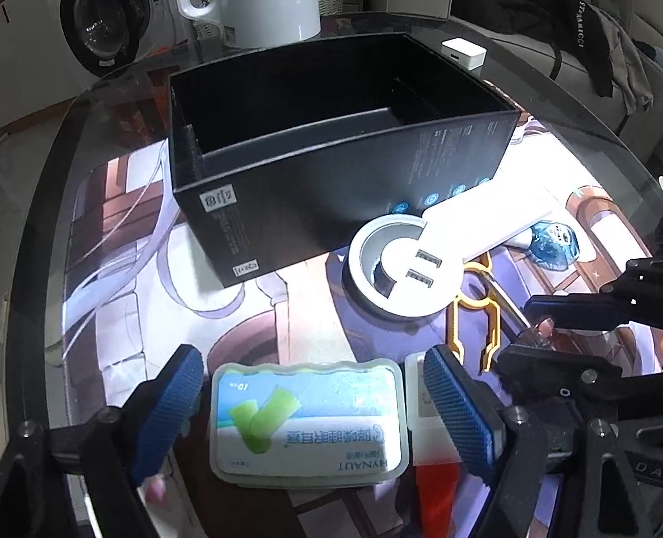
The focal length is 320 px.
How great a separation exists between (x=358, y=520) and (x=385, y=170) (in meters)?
0.15

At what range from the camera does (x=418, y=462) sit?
0.361ft

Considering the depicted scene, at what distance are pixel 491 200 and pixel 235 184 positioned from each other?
14.6 cm

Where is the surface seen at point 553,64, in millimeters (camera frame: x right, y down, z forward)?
(723, -641, 693)

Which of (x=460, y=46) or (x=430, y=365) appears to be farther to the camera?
(x=460, y=46)

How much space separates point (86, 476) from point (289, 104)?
0.23m

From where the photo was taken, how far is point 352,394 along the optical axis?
0.12 metres

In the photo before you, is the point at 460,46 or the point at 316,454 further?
the point at 460,46

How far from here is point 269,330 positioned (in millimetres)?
154

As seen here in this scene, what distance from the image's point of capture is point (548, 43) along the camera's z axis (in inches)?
27.87

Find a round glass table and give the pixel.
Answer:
[53, 205]

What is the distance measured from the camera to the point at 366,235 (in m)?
0.16

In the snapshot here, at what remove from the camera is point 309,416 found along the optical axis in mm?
116

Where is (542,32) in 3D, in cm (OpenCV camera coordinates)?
(72.2, -77.6, 68.5)

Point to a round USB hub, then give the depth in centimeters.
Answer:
(401, 274), 15.0 centimeters

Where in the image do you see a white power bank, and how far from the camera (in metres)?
(490,221), 0.166 metres

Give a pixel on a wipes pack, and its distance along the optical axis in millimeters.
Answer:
[308,424], 114 millimeters

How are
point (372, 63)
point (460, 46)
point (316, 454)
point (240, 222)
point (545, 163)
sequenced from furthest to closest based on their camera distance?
point (460, 46), point (545, 163), point (372, 63), point (240, 222), point (316, 454)

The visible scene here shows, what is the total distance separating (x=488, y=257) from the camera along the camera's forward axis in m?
0.17

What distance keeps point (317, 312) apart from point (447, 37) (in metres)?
0.50

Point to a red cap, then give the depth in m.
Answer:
(432, 468), 0.107 m

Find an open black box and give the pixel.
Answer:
(327, 148)

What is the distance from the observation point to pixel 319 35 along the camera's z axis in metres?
0.36
